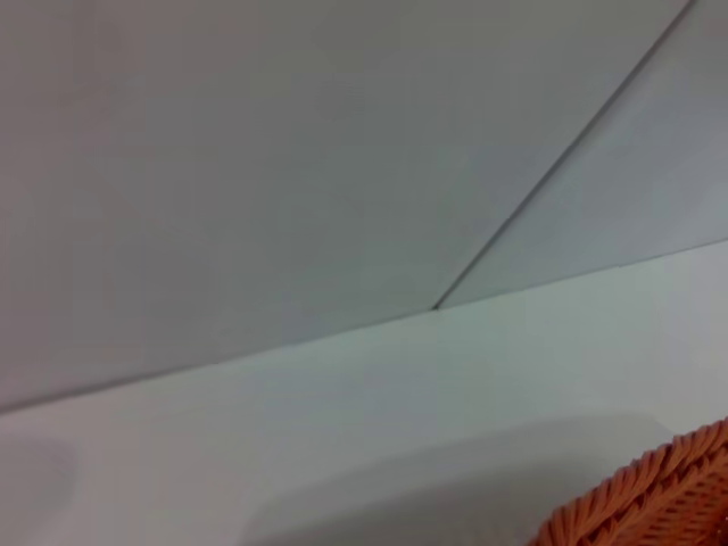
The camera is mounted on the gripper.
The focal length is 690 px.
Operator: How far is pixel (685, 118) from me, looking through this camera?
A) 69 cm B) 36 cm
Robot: B
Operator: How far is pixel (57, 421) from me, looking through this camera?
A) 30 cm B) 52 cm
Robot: A
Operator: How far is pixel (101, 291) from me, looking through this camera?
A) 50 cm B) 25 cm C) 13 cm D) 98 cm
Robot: B
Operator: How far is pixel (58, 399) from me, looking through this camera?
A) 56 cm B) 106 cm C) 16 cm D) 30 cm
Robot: D
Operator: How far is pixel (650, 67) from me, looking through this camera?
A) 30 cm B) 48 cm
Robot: A
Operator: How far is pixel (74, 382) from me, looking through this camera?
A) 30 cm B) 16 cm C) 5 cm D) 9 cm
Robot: A
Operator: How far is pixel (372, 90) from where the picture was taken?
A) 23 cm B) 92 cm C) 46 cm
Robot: A
